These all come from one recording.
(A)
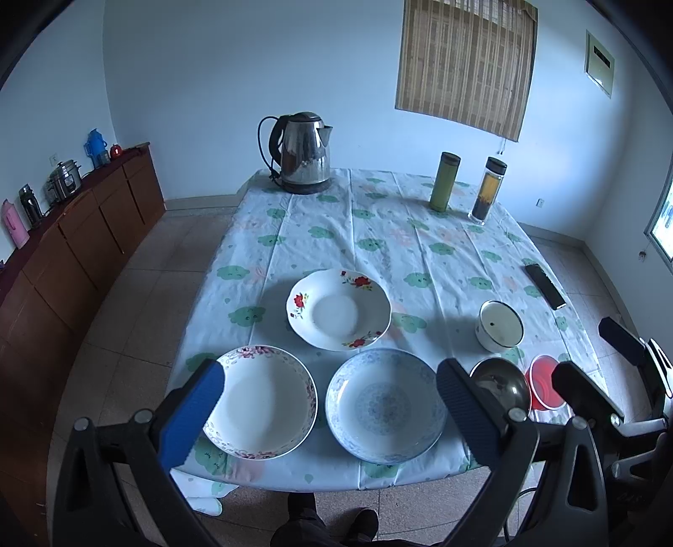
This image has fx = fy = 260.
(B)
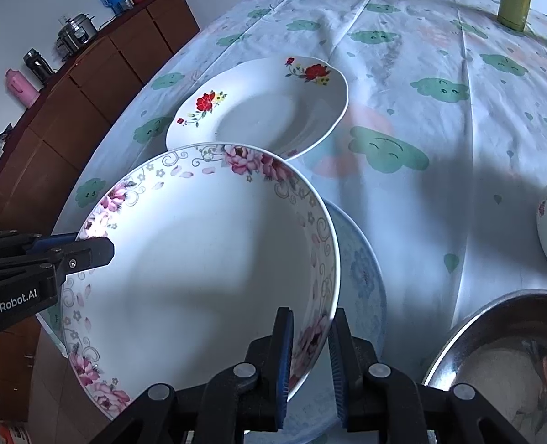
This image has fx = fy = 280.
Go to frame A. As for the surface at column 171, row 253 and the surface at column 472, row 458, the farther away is the surface at column 171, row 253.
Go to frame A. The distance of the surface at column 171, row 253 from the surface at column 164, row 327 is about 0.71 m.
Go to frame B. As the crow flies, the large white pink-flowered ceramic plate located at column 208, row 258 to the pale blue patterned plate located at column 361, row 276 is 0.09 m.
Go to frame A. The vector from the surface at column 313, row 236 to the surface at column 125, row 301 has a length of 1.63 m.
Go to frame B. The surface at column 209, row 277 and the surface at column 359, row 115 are 0.19 m apart.
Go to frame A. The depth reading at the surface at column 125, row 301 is 1.41 m.
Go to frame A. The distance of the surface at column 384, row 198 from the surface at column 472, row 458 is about 0.71 m.
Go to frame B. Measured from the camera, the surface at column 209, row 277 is 0.16 m away.
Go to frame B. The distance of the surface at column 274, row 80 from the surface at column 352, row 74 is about 0.09 m.
